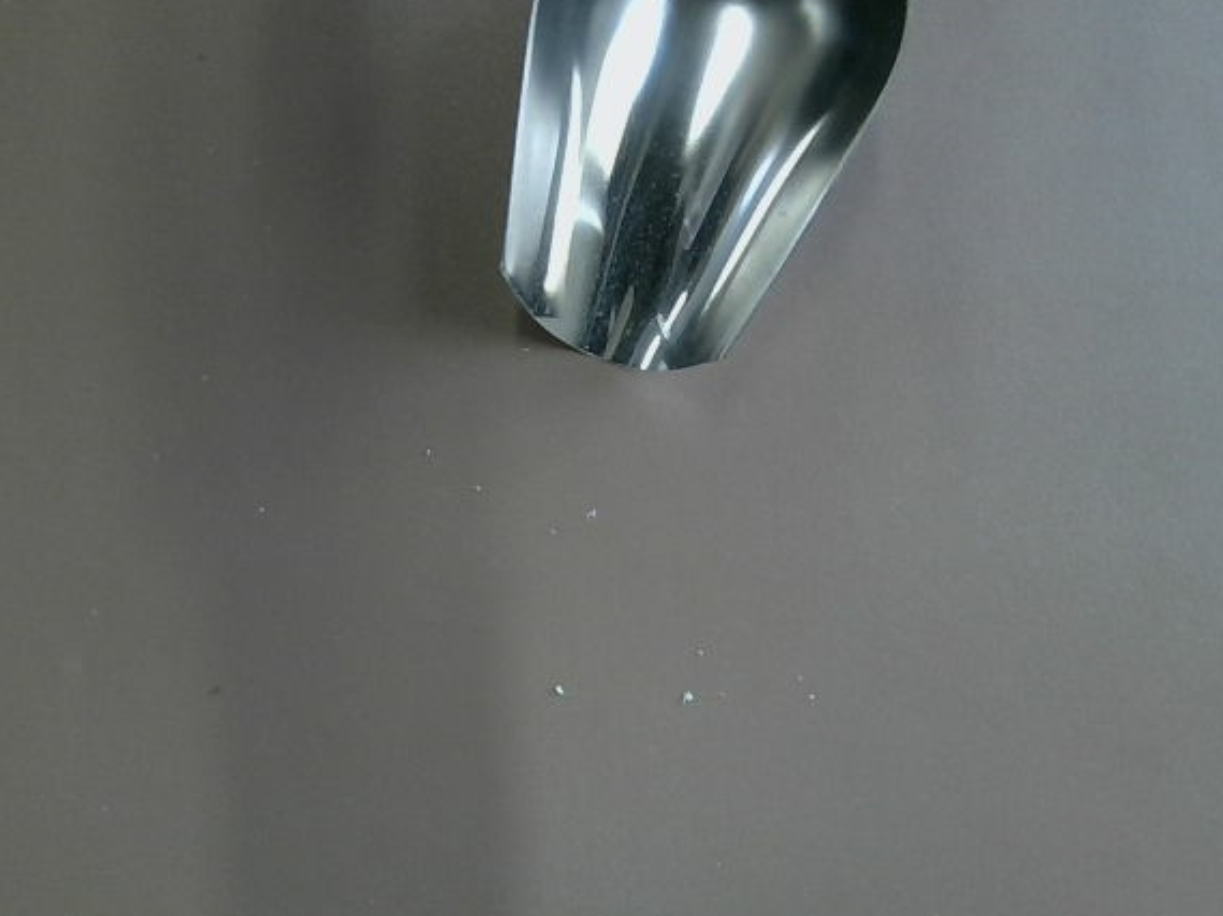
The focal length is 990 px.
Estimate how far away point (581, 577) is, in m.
0.31
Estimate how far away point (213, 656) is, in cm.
30.8
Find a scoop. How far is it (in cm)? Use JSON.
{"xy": [708, 67], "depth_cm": 28.0}
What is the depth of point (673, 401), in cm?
30.4
